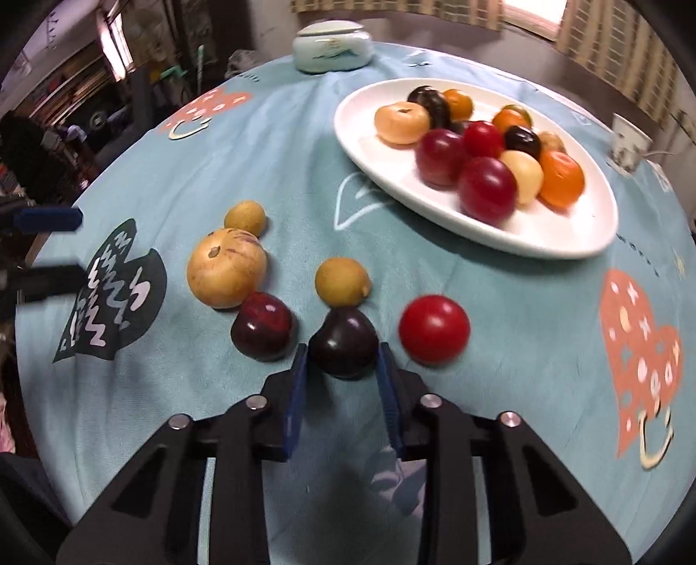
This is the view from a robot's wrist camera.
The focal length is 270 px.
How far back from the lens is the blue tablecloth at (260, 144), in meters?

0.218 meters

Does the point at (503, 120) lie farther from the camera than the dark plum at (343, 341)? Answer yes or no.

yes

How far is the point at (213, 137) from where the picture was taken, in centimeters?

23.7 centimeters

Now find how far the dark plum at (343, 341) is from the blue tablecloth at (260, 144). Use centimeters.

20.5 centimeters

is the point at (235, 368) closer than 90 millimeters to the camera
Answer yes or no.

no

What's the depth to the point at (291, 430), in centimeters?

7.0 centimeters

